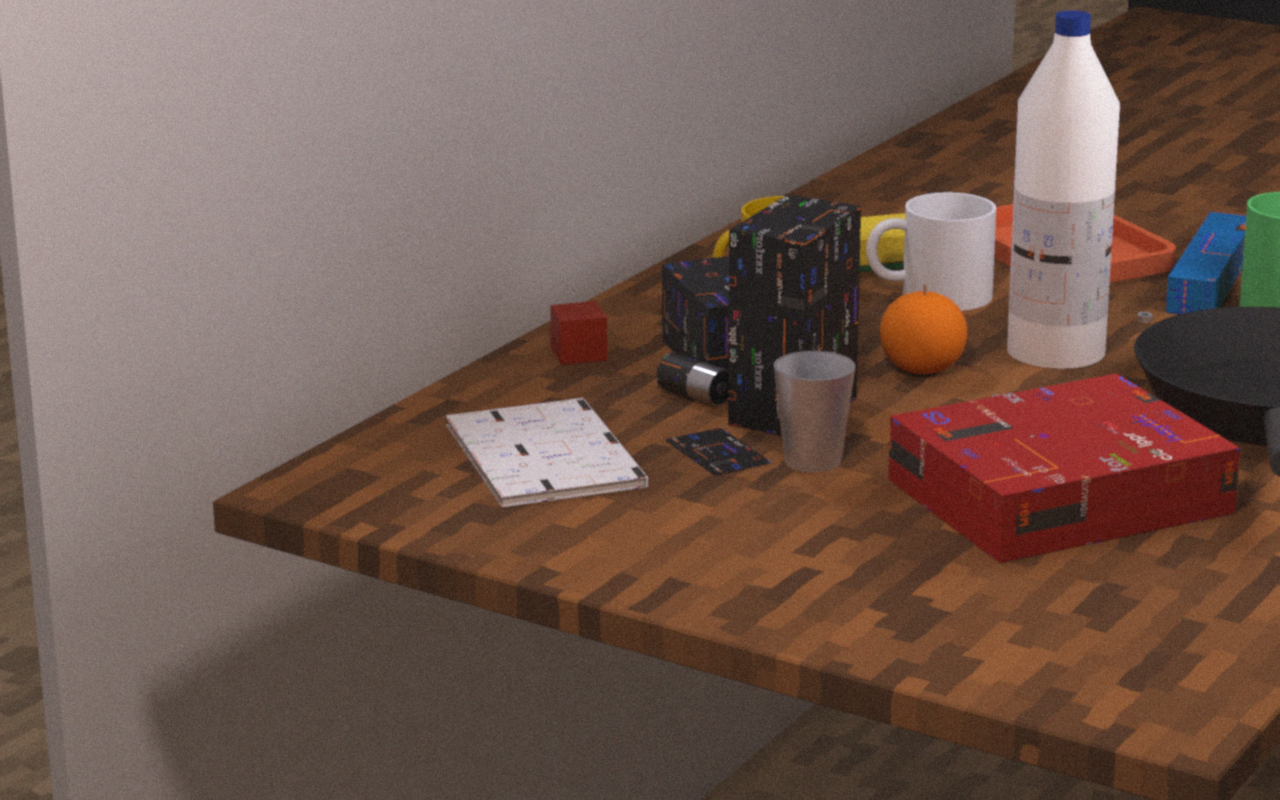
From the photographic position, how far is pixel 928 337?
2.485 metres

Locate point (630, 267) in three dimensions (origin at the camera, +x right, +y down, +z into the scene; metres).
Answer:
(-0.010, -0.145, 3.123)

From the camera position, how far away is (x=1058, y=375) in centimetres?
252.1

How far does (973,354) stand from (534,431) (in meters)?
0.435

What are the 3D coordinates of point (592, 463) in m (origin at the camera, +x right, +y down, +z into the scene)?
(-0.039, 0.052, 2.324)

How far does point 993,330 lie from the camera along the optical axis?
262.6 cm

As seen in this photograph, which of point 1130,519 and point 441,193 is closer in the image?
point 1130,519

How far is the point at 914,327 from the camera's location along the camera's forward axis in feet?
8.158

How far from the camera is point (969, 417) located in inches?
89.91

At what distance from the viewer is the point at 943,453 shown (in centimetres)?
221.8

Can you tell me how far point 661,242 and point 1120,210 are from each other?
52.3 cm

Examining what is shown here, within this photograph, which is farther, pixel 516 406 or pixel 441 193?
pixel 441 193

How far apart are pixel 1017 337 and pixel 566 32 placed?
64.2 centimetres

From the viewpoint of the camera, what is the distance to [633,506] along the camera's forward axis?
2.267m

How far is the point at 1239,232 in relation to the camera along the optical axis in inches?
108.82

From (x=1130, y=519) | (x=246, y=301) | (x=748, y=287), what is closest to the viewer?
(x=1130, y=519)

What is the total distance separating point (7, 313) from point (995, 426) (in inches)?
31.81
